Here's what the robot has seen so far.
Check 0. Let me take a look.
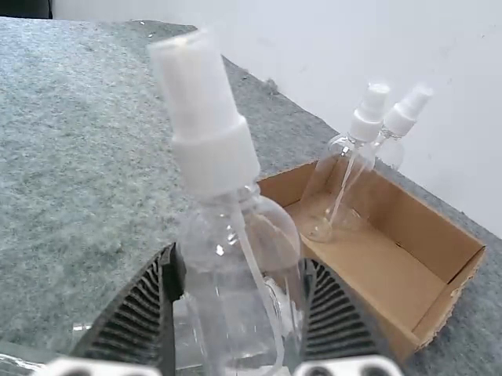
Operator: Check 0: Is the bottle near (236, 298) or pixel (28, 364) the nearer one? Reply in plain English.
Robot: The bottle near (236, 298) is closest.
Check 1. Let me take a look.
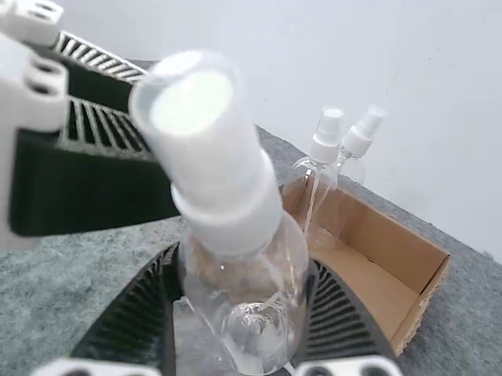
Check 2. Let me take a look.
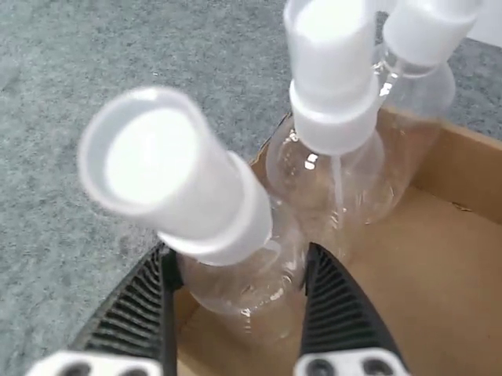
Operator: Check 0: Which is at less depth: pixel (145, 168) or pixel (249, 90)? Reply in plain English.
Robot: Pixel (145, 168) is closer.
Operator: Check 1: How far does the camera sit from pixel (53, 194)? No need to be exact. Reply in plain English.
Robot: Around 0.07 m.
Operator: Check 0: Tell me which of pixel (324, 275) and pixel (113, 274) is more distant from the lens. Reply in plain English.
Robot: Pixel (113, 274) is more distant.
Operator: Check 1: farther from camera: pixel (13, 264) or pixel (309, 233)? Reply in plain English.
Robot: The farther one is pixel (309, 233).
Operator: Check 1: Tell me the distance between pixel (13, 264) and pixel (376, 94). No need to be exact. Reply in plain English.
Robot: Looks like 0.44 m.
